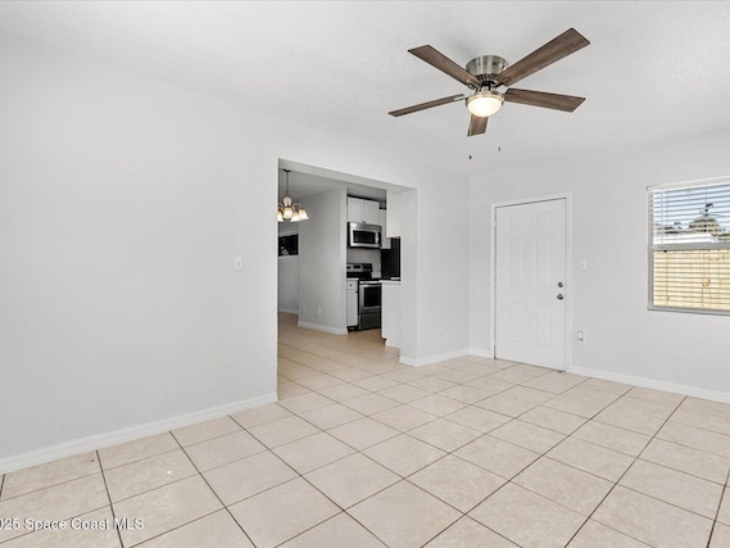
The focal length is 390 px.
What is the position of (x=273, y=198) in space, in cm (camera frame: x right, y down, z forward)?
(-76, -63, 330)

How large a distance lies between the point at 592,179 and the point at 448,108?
2059mm

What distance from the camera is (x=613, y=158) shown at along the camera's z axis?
3.85 meters

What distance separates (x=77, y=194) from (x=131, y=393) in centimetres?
130

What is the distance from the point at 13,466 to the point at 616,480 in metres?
3.33

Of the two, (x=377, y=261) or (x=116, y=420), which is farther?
(x=377, y=261)

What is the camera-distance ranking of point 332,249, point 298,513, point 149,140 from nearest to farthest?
point 298,513, point 149,140, point 332,249

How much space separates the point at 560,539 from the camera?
5.27ft

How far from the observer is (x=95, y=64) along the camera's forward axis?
98.6 inches

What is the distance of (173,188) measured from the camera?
280 centimetres

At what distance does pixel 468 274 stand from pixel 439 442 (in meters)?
2.91

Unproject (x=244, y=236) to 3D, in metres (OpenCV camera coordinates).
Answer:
(-0.95, -0.29, 3.12)

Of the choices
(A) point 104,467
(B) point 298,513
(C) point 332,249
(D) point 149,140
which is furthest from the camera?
(C) point 332,249

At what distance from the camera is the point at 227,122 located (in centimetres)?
303

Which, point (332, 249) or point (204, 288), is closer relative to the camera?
point (204, 288)

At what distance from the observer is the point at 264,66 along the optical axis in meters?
2.45

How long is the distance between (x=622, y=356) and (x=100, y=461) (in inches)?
174

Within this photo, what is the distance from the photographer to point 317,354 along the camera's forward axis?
16.7ft

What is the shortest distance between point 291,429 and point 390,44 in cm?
254

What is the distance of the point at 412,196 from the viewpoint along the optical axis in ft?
14.8

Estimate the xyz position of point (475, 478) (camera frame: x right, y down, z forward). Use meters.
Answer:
(0.61, 1.12, 2.10)

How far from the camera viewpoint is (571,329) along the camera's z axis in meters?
4.18

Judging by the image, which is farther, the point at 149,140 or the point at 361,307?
the point at 361,307
